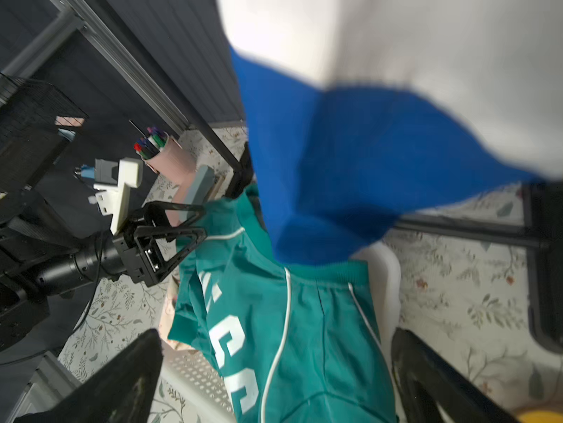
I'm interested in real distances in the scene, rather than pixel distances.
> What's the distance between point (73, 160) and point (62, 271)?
481 millimetres
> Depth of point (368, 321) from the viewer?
270 millimetres
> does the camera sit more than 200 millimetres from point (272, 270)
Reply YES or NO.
YES
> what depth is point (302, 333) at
268 millimetres
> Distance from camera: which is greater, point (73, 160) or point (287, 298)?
point (73, 160)
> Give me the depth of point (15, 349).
574 millimetres
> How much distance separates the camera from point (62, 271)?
291 millimetres
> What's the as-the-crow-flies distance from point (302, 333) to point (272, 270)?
76 millimetres
